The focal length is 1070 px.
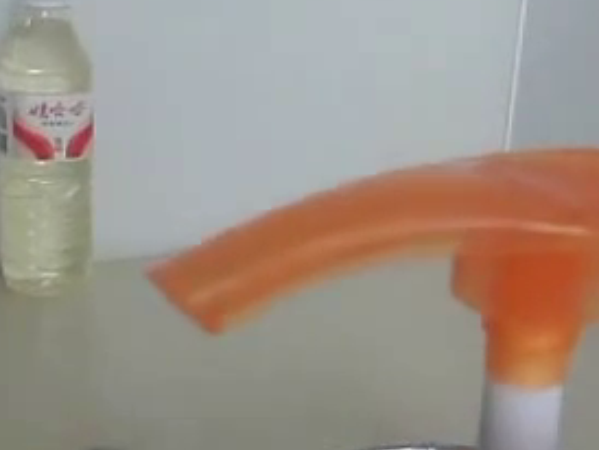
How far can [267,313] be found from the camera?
2.665 ft

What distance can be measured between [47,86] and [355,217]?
0.693 m

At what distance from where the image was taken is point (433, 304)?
0.842 m

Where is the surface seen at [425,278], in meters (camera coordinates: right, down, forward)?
(0.105, 0.045, 0.901)

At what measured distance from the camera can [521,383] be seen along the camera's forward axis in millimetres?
123

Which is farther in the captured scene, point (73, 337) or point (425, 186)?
point (73, 337)

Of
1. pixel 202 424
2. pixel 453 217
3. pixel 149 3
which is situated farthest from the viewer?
pixel 149 3

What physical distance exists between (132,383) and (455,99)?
0.423m

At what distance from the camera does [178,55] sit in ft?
2.756

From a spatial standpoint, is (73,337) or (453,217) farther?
(73,337)

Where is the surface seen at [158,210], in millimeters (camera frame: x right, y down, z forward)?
(-112, -11, 888)

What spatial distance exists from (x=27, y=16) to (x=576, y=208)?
2.314ft

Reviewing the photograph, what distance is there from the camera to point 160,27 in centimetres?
82.6

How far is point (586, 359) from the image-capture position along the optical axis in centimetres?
75.3

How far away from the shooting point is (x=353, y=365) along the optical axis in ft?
2.393

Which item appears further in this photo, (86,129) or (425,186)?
(86,129)

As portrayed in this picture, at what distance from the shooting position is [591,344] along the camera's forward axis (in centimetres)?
77.8

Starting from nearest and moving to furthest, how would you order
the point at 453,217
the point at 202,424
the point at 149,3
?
the point at 453,217, the point at 202,424, the point at 149,3

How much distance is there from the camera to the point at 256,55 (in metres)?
0.867

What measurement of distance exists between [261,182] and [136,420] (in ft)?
1.032

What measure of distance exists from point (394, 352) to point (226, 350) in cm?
11.6

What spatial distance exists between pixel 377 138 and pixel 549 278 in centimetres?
83.7

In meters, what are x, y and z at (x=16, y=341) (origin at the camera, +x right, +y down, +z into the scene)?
(-0.184, 0.077, 0.744)
